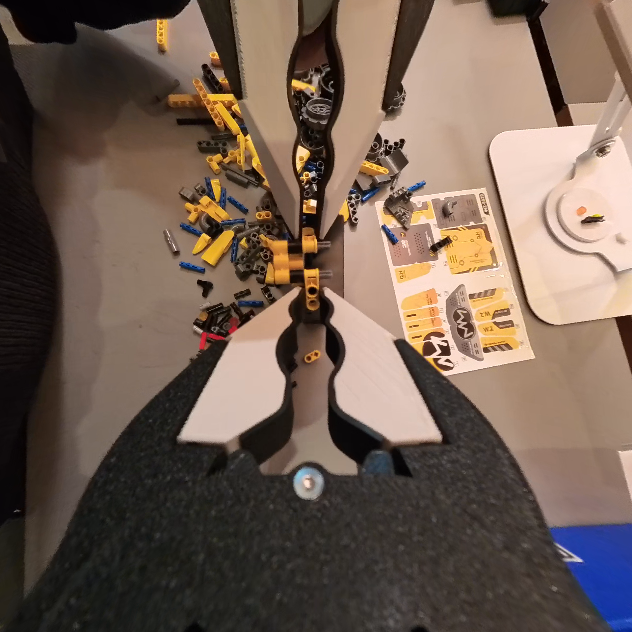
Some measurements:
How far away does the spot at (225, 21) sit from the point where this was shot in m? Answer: 0.098 m.
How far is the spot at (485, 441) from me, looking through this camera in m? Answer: 0.064 m.
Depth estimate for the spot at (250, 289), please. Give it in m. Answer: 0.262 m.
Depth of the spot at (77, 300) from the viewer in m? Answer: 0.248 m.
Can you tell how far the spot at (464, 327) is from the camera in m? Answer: 0.271 m.
